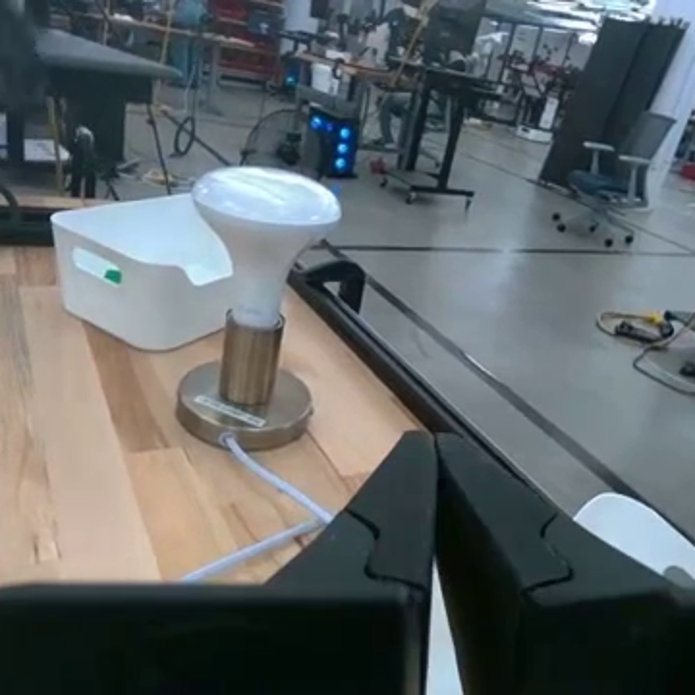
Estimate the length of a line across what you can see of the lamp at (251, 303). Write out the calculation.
True size ~ 17.4 cm
Endpoints: (232, 432), (271, 171)
Size in pixels = sqrt((271 - 232)**2 + (432 - 171)**2) = 264 px
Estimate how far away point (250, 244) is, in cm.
38.2
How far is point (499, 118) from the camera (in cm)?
556.7
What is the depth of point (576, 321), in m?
3.316
